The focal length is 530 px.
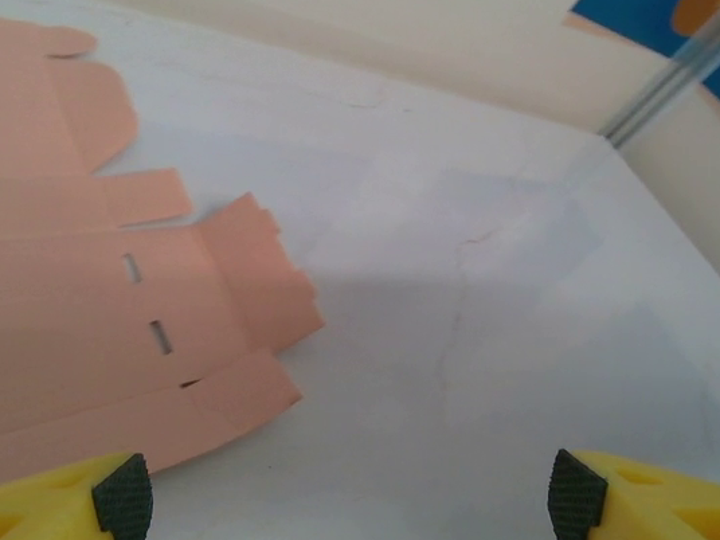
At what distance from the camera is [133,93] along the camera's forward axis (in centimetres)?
36.1

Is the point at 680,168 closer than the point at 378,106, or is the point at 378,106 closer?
the point at 378,106

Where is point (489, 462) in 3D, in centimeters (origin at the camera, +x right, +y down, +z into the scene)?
(7.7, 11.5, 31.4)

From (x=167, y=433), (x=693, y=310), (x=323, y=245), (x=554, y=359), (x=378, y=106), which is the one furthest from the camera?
(x=693, y=310)

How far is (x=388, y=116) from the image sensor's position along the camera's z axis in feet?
1.719

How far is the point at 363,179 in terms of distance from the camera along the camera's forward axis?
1.421 feet

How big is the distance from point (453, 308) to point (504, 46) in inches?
15.61

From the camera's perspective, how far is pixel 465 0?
56.3cm

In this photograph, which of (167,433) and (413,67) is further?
(413,67)

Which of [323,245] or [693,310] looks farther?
[693,310]

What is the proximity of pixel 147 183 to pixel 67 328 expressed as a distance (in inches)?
4.40

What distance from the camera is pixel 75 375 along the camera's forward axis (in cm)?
22.7

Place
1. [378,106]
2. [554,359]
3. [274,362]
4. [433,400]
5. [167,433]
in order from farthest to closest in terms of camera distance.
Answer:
1. [378,106]
2. [554,359]
3. [433,400]
4. [274,362]
5. [167,433]

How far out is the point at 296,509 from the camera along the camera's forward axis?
0.239 metres

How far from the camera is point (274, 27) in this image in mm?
507

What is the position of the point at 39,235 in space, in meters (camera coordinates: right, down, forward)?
(-0.162, -0.017, 0.259)

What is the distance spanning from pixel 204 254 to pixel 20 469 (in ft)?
0.476

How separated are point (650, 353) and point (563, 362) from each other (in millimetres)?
131

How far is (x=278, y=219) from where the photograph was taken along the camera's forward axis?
0.354m

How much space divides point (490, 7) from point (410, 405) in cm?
46.8

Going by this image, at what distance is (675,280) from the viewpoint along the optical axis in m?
0.620

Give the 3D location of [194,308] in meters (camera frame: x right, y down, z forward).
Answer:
(-0.089, 0.020, 0.278)

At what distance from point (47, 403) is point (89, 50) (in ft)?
0.871
